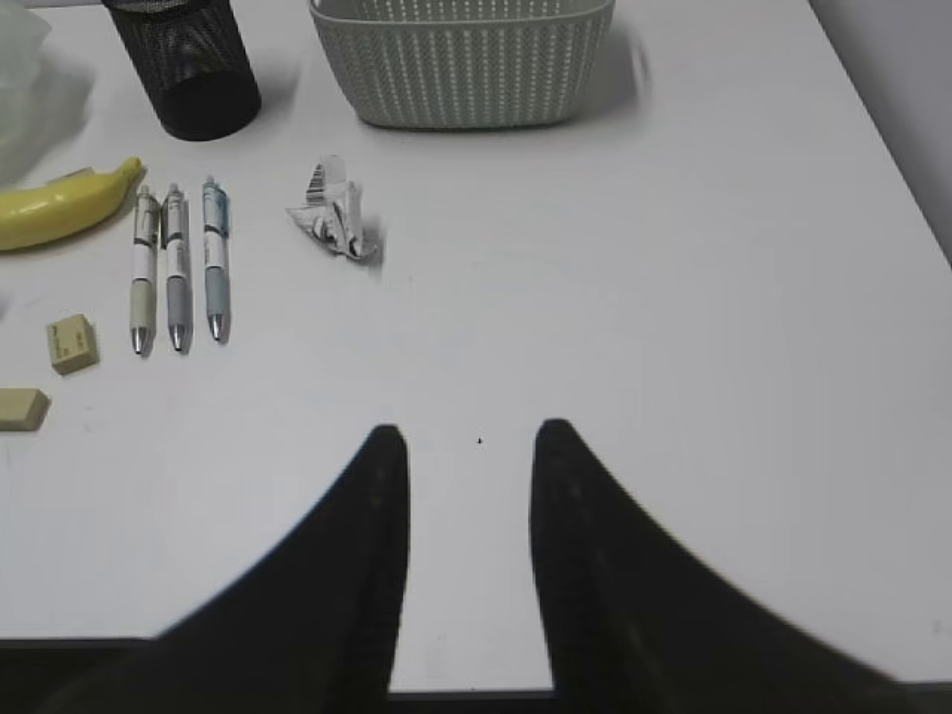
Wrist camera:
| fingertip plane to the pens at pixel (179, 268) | 33 centimeters |
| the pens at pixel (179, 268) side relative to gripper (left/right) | left |
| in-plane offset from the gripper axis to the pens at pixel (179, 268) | left by 17 centimeters / down by 8 centimeters |
